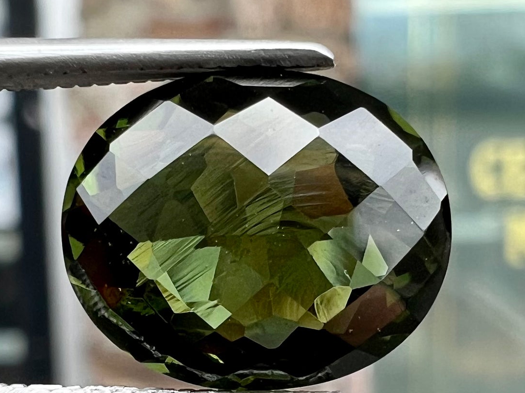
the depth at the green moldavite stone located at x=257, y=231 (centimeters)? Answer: 3.6 cm
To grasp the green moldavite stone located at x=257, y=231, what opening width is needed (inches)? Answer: 0.4 in
